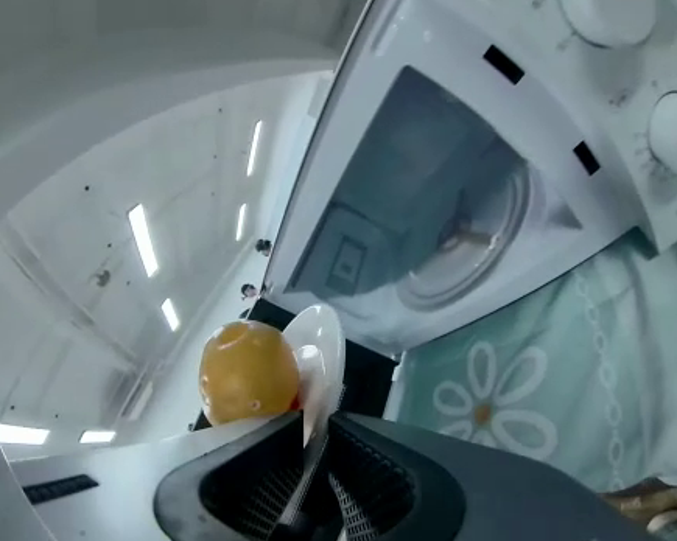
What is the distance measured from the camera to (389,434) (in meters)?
0.071

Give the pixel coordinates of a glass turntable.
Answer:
(480, 232)

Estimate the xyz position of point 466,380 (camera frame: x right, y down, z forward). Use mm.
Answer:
(139, 114, 219)

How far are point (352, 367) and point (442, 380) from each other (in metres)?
0.124

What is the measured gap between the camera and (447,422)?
0.207 metres

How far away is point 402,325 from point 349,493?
22.7cm

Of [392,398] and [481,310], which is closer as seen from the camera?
[481,310]

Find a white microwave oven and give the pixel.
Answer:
[509, 83]

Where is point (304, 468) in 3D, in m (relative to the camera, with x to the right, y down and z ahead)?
(-0.015, 0.093, 0.087)

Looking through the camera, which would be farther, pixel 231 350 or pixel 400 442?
pixel 231 350

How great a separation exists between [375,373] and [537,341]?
0.697 feet

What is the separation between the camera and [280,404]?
11.1 centimetres

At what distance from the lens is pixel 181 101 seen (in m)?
1.186

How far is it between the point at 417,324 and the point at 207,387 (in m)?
0.238

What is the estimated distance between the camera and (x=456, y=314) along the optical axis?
24.1 cm

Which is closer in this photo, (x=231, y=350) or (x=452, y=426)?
(x=231, y=350)

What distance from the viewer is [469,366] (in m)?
0.226

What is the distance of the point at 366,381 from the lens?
308mm

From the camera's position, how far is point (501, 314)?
223 mm
